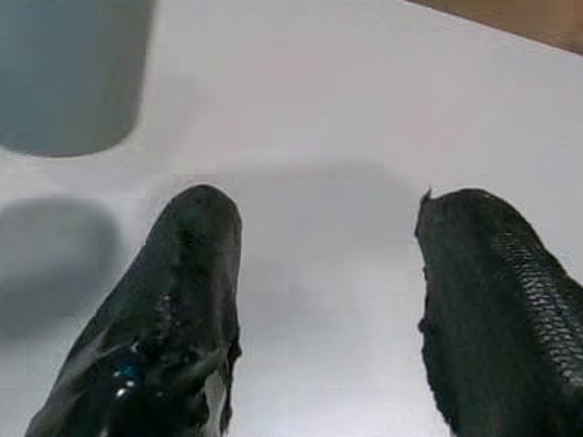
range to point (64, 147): 23.6 centimeters
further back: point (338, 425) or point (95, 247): point (95, 247)
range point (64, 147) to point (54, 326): 8.5 centimeters
